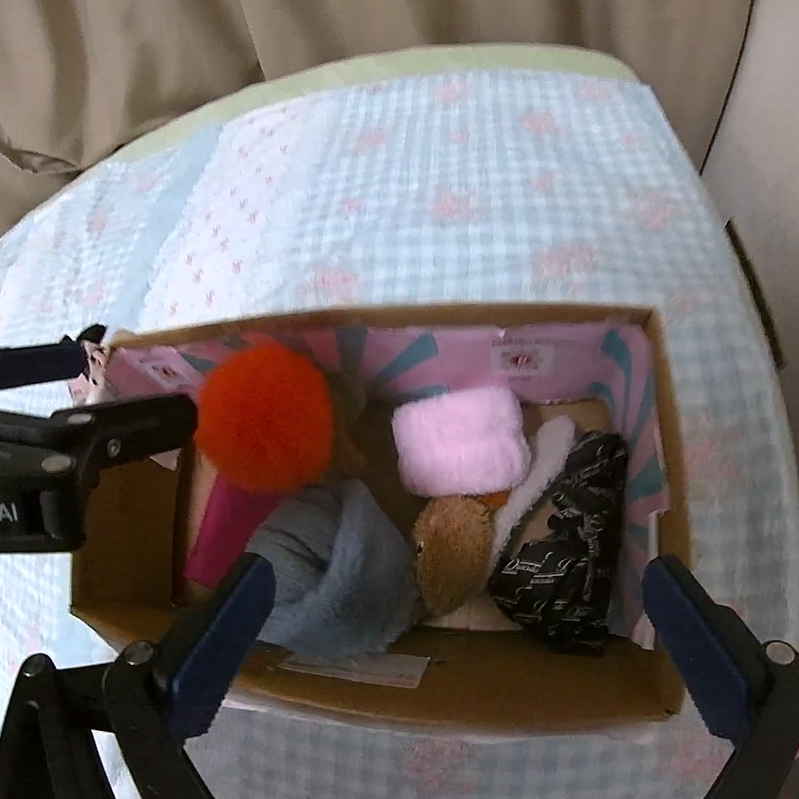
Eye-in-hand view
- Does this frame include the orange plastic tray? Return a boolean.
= false
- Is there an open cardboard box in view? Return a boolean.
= true
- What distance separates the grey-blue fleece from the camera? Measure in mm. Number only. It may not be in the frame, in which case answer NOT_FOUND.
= 166
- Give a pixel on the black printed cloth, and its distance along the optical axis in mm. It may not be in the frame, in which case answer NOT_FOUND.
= (567, 552), 201 mm
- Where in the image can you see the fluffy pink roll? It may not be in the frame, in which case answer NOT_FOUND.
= (461, 439)
